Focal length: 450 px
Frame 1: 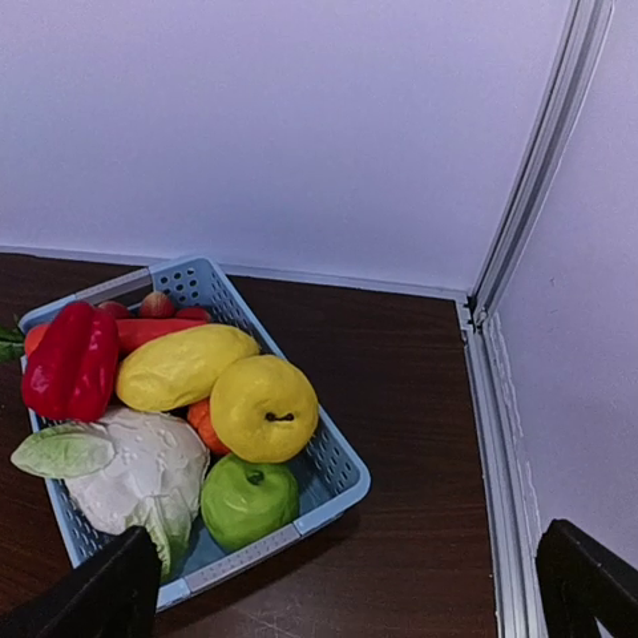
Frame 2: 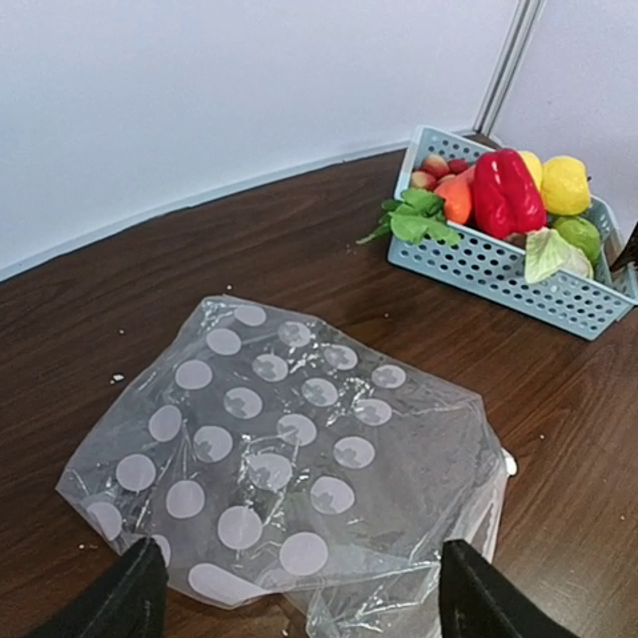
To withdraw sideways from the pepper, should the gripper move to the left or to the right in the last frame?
left
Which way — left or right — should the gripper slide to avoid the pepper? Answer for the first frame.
right
